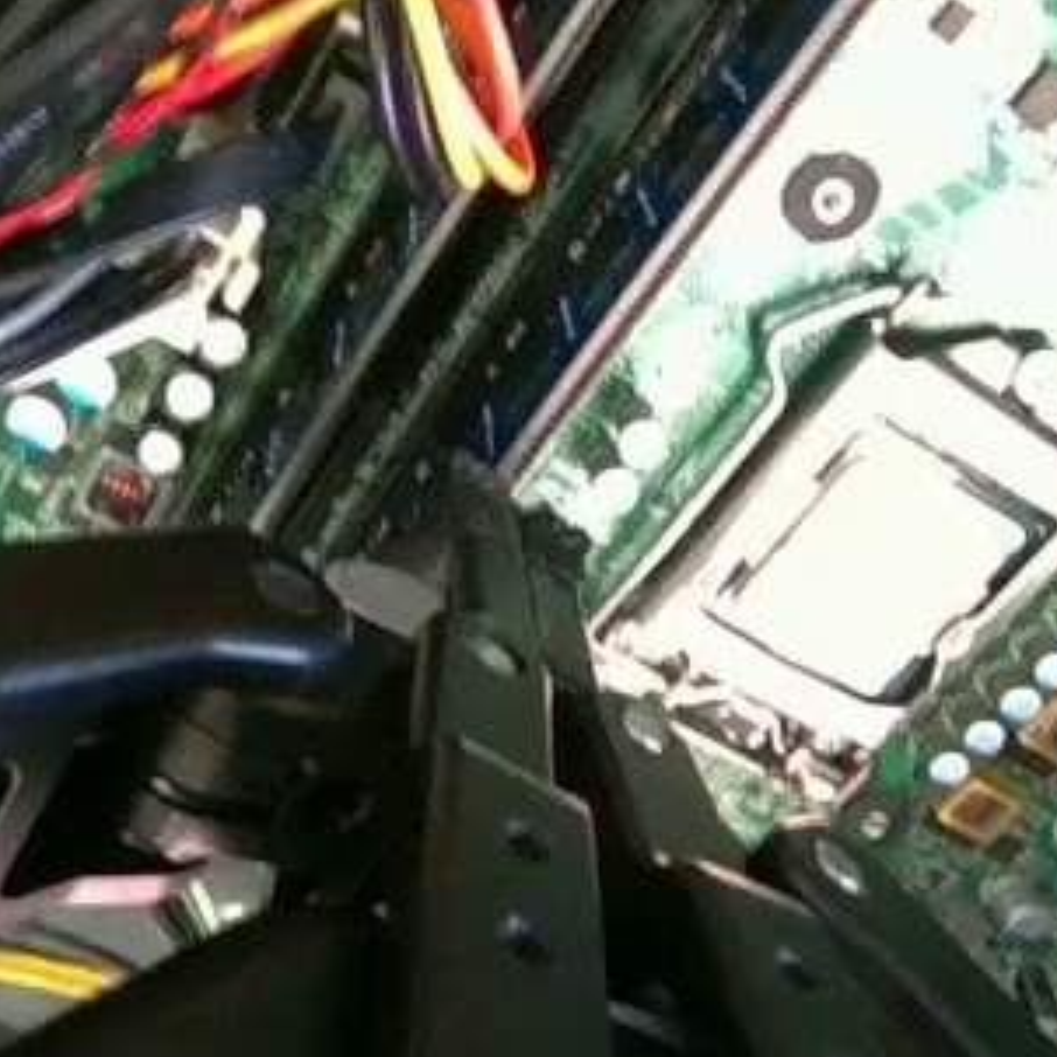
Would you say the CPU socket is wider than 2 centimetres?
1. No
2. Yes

2

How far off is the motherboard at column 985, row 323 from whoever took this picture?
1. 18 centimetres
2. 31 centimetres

1

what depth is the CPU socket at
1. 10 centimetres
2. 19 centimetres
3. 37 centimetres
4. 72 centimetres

2

